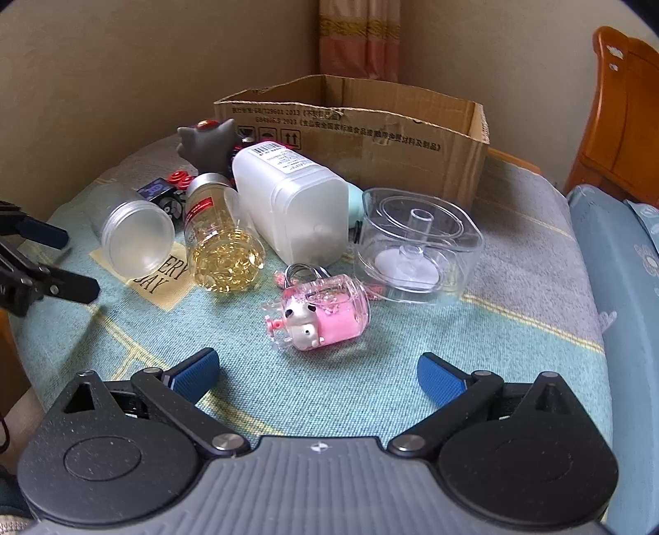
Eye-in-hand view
**Question:** What's the spatial distance between pixel (186, 196) and pixel (283, 524) in inches? Round it.
**Answer:** 9 in

**Question:** What's the depth of pixel (349, 168) in this frame in inches? Round it.
**Answer:** 10 in

**Question:** Please give distance of pixel (258, 424) from pixel (349, 168). [inches] Round it.
**Answer:** 8 in

